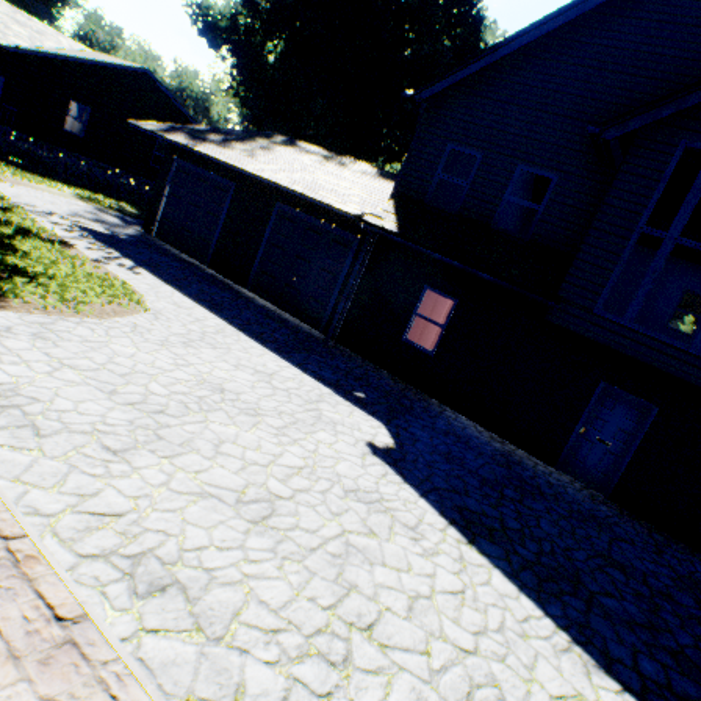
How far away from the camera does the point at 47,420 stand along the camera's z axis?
5.50 meters

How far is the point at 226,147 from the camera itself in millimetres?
17474

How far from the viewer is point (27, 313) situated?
26.2 ft

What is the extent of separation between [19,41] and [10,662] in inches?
1205

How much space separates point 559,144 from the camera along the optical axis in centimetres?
1136

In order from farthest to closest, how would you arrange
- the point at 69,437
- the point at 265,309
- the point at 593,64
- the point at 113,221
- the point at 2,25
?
the point at 2,25 > the point at 113,221 > the point at 265,309 > the point at 593,64 > the point at 69,437

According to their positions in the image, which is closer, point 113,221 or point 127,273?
point 127,273

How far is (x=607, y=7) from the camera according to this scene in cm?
1091

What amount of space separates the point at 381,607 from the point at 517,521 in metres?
3.79

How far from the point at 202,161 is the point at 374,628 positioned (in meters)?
17.3

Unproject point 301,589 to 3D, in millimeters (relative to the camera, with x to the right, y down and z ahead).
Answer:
(-431, 2143, 4468)

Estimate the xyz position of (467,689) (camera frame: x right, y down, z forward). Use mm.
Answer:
(978, 2829, 4051)

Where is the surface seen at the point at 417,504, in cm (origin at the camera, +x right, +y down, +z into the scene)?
(94, 216, 687)

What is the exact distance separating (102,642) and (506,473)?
7.80 metres

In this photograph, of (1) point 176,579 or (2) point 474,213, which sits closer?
(1) point 176,579

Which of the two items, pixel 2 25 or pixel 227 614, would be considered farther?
pixel 2 25

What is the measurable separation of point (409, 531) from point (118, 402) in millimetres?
3956

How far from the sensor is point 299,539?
5.15 metres

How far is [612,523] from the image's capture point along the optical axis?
30.2 ft

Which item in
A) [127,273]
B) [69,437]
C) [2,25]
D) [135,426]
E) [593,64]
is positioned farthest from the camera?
[2,25]

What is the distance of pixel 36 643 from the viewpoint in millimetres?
3161

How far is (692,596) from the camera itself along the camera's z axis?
7.43 metres

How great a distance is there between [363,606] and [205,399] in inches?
159
